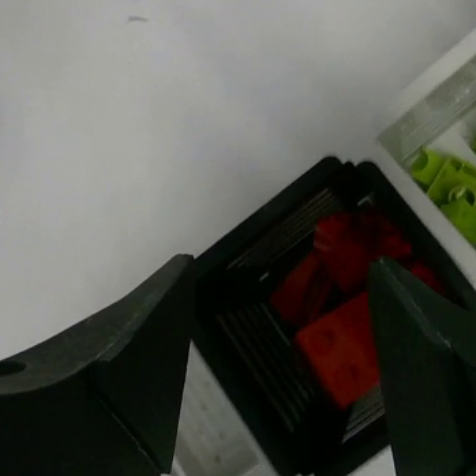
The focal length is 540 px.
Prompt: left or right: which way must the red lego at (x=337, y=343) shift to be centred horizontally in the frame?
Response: left

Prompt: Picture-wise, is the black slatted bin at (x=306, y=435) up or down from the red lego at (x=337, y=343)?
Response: down

